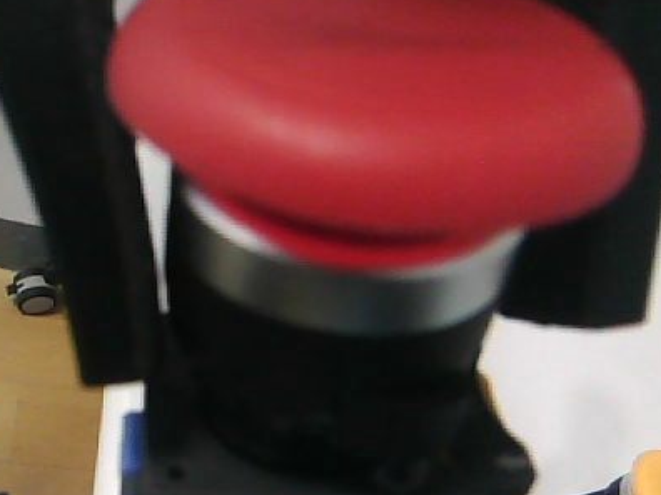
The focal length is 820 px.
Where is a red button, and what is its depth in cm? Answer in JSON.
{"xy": [444, 109], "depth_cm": 5.2}
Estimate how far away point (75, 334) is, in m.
0.067
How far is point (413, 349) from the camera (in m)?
0.066
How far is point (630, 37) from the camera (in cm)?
6.3
